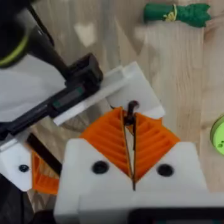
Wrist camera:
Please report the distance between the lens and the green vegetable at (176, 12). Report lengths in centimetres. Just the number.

32.0

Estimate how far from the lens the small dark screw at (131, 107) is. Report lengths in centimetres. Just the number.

19.9

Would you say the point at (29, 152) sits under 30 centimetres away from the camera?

yes

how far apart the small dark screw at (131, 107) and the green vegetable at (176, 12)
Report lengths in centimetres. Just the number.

19.9

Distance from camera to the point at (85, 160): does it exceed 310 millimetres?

no

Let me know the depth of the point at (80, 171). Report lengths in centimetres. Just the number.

13.7

